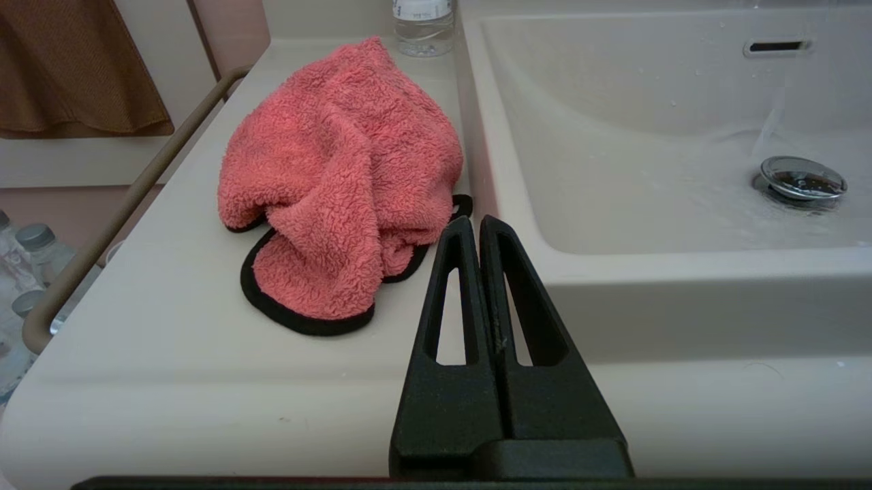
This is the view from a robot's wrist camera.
Tell me how wide the towel @ column 340, row 171 is. Give it in centimetres.
15.1

Need depth of the towel @ column 340, row 171 from the camera. Give it in centimetres.
21.0

